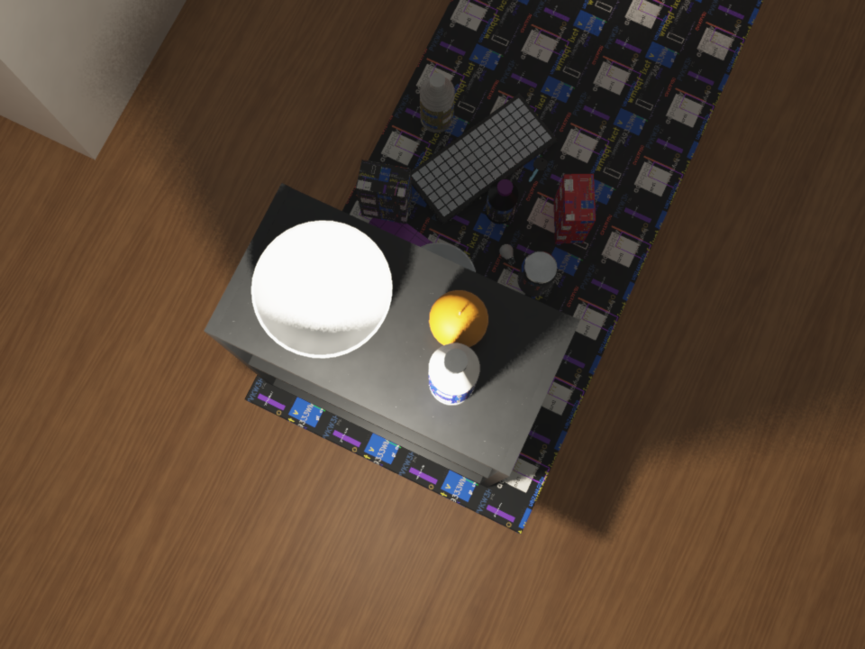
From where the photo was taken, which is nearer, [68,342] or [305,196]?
[305,196]

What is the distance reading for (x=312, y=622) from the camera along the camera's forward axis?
2685 mm

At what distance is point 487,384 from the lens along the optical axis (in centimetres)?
143.7

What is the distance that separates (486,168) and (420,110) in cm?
18.0

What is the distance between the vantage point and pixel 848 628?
8.813ft

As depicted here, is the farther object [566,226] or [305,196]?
[566,226]

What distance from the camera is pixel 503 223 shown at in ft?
6.793

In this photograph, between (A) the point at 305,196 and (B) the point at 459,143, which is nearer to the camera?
(A) the point at 305,196

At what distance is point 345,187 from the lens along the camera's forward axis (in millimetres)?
2913

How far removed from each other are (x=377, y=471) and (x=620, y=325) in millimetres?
796

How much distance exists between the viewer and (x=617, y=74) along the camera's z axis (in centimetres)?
213.9

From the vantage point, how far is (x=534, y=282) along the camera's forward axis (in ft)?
6.363

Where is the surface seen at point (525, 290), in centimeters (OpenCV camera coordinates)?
(18.7, -6.8, 201.9)

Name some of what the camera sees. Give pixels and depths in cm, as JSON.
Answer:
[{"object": "box", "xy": [574, 208], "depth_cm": 191.2}]

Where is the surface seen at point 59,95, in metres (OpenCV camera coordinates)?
(-0.959, -0.590, 2.584)

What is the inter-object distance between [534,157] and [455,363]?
0.962m

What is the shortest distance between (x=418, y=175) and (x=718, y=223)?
1183 mm

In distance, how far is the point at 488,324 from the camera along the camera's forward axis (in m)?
1.454
